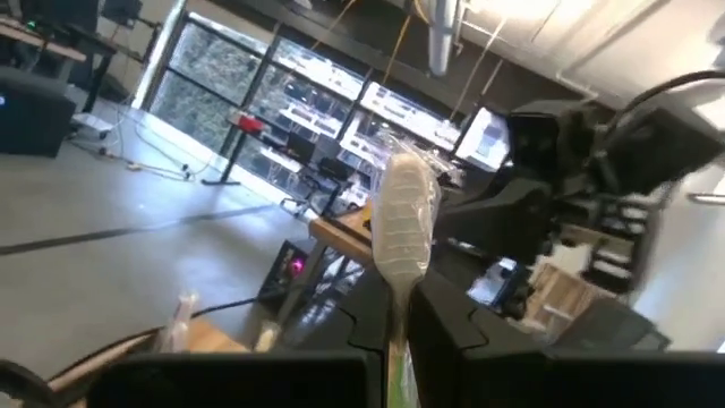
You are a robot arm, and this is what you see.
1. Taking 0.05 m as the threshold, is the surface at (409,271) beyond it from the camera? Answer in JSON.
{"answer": true}
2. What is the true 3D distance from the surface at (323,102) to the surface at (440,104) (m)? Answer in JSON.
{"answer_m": 1.38}
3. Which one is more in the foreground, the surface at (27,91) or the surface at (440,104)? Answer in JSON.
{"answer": "surface at (27,91)"}
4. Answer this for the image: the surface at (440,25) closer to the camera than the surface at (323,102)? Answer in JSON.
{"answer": true}
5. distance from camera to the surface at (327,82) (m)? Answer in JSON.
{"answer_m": 4.36}
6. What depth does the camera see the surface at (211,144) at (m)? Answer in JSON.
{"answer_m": 4.64}
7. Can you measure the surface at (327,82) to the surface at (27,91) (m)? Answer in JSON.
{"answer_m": 2.73}
